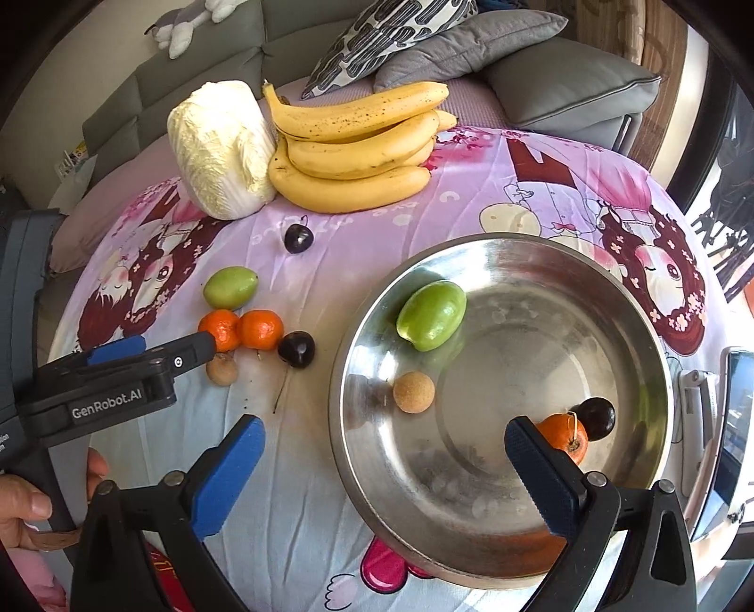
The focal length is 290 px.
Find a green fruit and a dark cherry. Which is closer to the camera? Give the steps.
Green fruit: pixel (433, 313), depth ≈ 17.9 cm
Dark cherry: pixel (595, 413), depth ≈ 14.3 cm
Compare the depths: 14.3 < 17.9
Closer to the camera: dark cherry
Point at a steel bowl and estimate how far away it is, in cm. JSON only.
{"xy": [551, 334], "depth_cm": 19.2}
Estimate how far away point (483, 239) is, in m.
0.197
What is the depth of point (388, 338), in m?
0.197
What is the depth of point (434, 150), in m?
0.317
